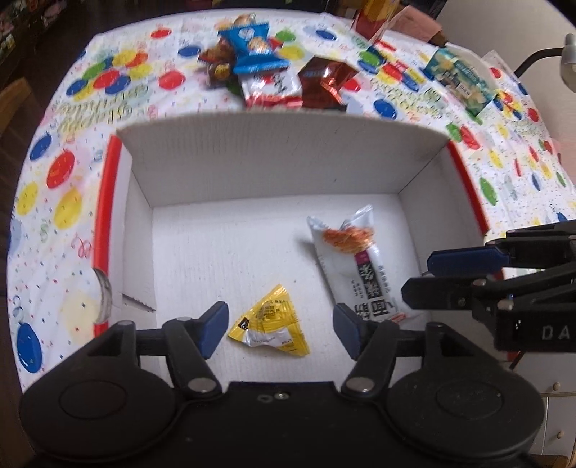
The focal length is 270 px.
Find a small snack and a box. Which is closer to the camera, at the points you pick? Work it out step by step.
Small snack: at (270, 322), depth ≈ 20.2 cm
Box: at (207, 200), depth ≈ 24.5 cm
Depths: 20.2 < 24.5
Closer to the camera: small snack
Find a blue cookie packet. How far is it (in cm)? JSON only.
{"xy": [255, 55], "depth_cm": 25.8}
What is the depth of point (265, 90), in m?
0.28
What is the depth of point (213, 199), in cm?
24.5
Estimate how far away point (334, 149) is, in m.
0.21
